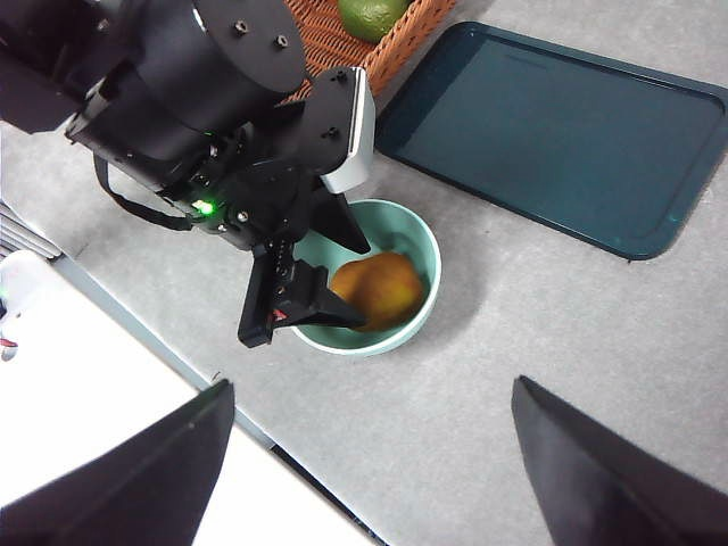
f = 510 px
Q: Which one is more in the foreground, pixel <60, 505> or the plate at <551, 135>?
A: pixel <60, 505>
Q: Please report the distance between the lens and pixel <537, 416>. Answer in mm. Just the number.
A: 105
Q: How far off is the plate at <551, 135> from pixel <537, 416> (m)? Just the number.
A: 0.369
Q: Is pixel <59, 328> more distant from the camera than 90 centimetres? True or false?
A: False
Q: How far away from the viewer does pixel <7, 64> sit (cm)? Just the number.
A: 18.8
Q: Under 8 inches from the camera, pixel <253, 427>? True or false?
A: False
